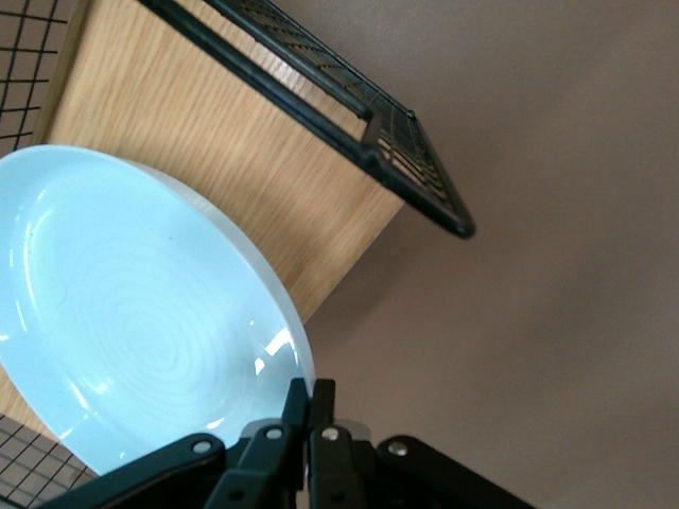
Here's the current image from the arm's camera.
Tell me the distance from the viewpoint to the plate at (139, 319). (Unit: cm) 17.9 centimeters from the camera.
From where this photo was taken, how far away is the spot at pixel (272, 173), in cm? I'd estimate 17.7 centimeters.
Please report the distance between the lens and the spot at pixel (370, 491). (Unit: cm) 10.5 centimeters.
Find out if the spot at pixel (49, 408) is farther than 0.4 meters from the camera No.
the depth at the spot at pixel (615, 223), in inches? Its depth is about 13.1 inches.
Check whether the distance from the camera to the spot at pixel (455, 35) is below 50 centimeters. Yes.
